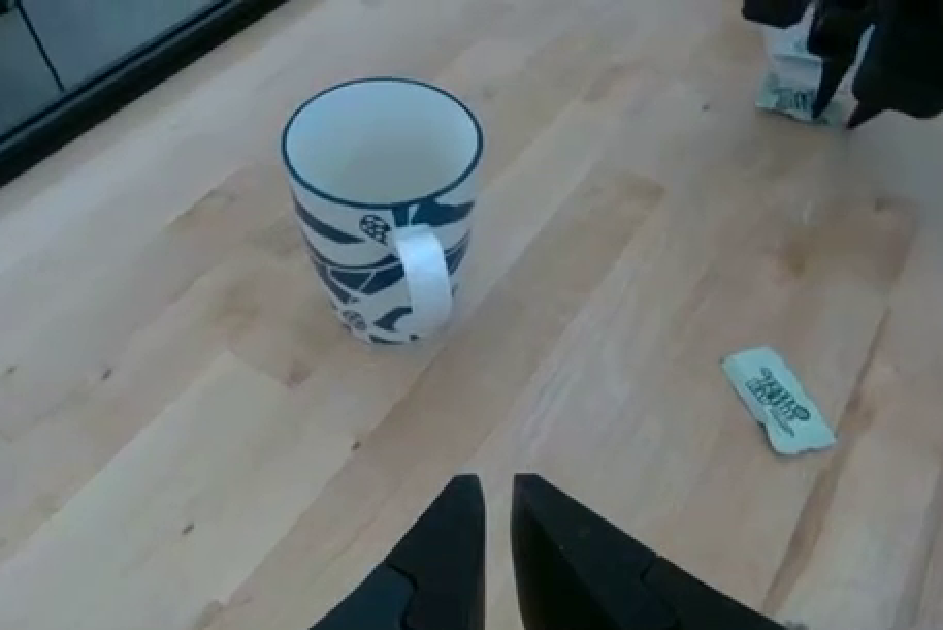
Prompt: If y counts upward from the bottom of the image, does max(y of the blue-and-white mug, y of the pale green sachet at <766, 385>) equal the y of the blue-and-white mug?
Response: yes

Prompt: Reading across the image the way English is read, which one comes later, the blue-and-white mug or the pale green sachet at <766, 385>?
Response: the pale green sachet

Prompt: To give the pale green sachet at <766, 385> more sideways clearance from the blue-and-white mug, which way should the pale green sachet at <766, 385> be slid in the image, left or right?
Response: right

